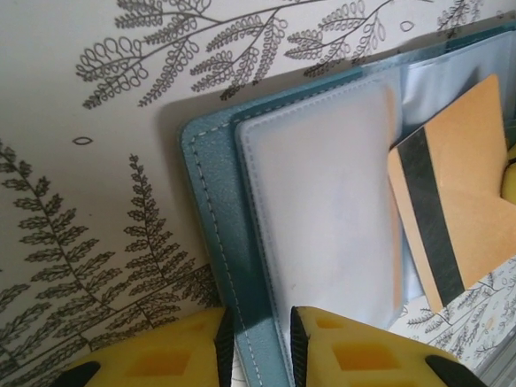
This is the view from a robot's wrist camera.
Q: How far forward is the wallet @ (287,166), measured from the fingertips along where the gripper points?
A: 0.012 metres.
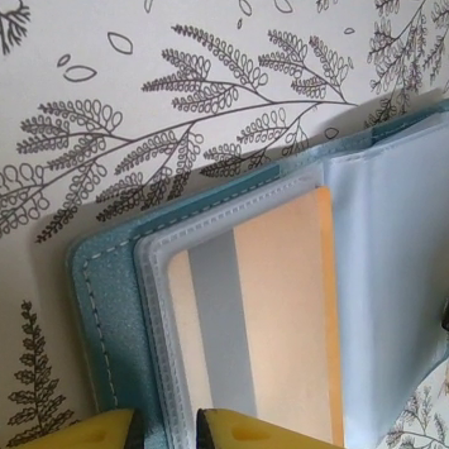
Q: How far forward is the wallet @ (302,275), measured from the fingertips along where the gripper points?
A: 0.034 metres.
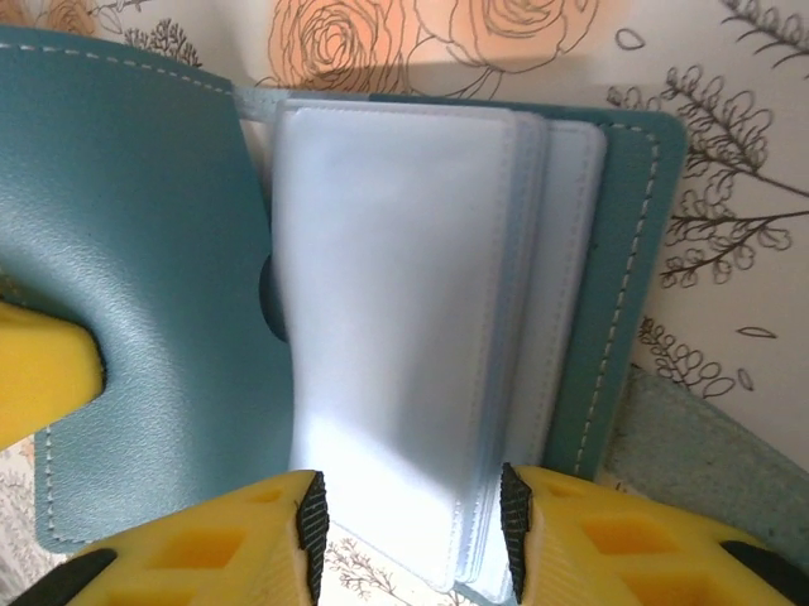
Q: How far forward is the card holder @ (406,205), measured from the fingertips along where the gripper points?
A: 0.020 metres.
